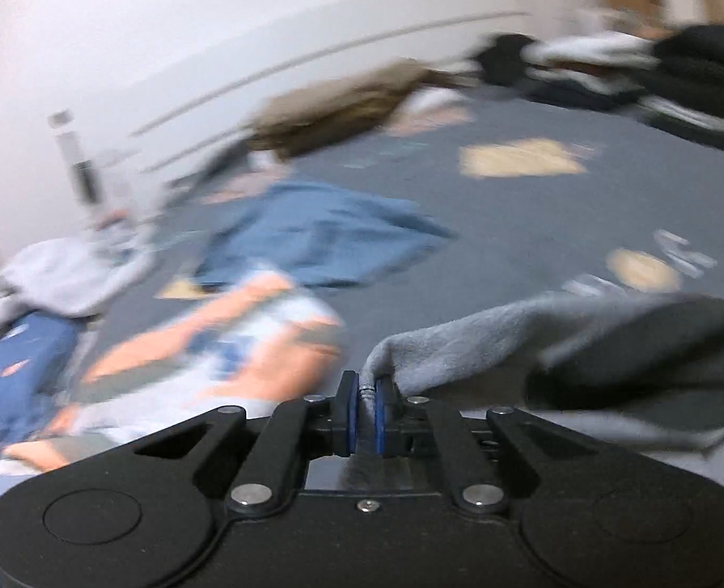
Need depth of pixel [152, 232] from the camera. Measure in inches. about 39.4 inches
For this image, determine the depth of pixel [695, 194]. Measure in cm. about 36.8 centimetres
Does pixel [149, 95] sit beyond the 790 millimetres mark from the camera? yes
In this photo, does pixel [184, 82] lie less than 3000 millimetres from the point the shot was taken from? yes
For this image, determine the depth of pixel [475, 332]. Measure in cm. about 16.1 centimetres
